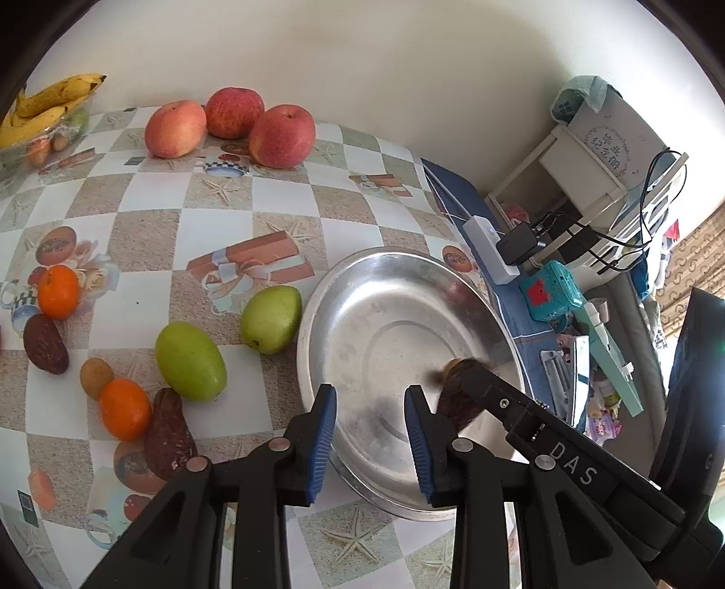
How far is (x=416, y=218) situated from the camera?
33.4 cm

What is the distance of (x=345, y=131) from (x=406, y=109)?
0.122 metres

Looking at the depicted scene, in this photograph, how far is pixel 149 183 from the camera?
180mm

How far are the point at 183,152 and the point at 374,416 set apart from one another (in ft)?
1.045

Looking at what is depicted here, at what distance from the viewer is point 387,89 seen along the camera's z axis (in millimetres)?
338

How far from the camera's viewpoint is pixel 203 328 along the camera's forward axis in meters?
0.168

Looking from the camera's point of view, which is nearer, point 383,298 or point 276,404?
point 276,404

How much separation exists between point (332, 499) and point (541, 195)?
0.863 meters

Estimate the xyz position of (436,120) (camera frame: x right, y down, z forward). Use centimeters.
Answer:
(12.7, -36.5, 40.6)

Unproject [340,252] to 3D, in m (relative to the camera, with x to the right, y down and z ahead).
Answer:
(-0.025, -0.061, 0.248)

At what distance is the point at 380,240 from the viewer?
27.9cm

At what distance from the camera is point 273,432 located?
0.528ft

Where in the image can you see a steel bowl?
(363, 281)

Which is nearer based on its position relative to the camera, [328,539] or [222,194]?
[328,539]

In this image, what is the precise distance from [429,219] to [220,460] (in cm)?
35.4

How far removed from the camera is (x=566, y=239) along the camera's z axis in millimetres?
438

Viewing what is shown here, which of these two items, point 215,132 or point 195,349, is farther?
point 215,132

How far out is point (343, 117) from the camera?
1.218 feet

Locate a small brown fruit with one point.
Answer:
[96, 377]
